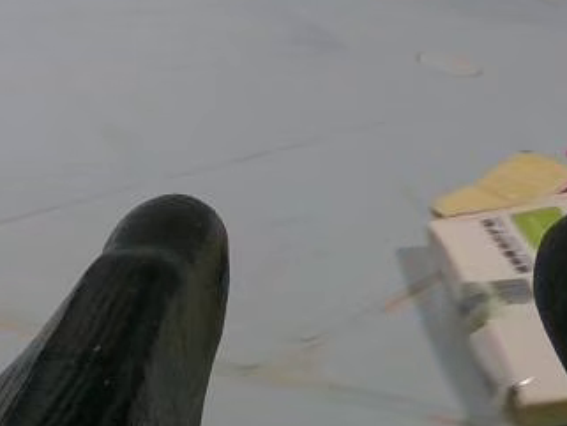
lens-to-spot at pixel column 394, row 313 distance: 26 centimeters.
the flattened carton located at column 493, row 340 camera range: 23 centimeters.
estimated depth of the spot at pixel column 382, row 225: 31 centimeters.
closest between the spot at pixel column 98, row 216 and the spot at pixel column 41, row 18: The spot at pixel column 98, row 216.
